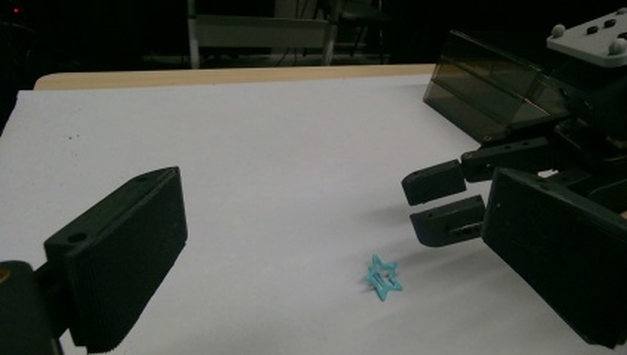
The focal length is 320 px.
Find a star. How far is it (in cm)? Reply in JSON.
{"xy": [383, 278], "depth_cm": 22.7}
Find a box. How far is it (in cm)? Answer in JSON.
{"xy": [488, 95], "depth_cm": 38.5}
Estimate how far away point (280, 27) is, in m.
1.54
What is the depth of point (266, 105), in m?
0.40
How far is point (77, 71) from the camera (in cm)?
155.7
